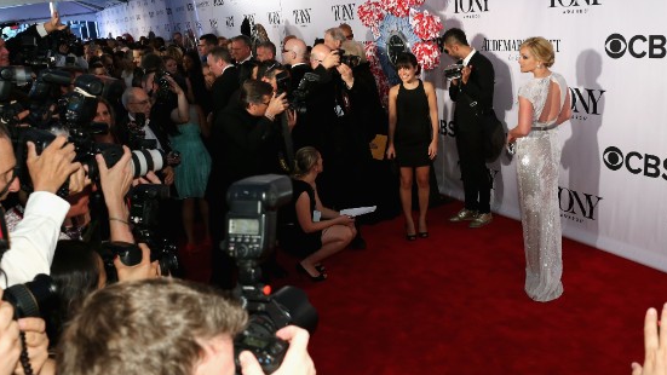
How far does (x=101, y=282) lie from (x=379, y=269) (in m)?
3.00

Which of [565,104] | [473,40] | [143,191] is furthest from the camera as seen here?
[473,40]

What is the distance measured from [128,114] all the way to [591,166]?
3.22 meters

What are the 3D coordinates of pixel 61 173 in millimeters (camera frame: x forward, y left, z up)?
(2026, 841, 43)

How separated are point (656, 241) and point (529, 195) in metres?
1.04

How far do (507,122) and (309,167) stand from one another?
1.88 metres

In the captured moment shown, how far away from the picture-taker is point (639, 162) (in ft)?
14.2

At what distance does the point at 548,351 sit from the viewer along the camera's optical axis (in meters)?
3.39

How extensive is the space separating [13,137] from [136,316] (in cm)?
153

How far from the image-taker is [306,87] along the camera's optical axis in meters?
4.85

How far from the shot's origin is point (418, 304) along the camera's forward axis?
4.02m

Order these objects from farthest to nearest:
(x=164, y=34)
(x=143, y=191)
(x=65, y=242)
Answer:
1. (x=164, y=34)
2. (x=143, y=191)
3. (x=65, y=242)

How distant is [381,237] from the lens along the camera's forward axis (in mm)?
5207

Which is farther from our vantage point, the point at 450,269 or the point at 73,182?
the point at 450,269

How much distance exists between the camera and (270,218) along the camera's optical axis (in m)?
1.40

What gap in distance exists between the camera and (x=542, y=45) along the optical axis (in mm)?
3721

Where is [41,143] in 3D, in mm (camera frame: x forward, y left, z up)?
(2144, 954, 144)

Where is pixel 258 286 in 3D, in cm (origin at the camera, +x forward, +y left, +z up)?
(137, 16, -20)

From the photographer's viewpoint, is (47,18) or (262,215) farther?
(47,18)

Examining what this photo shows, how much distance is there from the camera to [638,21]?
13.6 feet

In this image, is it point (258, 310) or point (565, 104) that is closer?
point (258, 310)

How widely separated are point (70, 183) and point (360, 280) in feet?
8.47

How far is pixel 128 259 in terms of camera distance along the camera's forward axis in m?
1.91
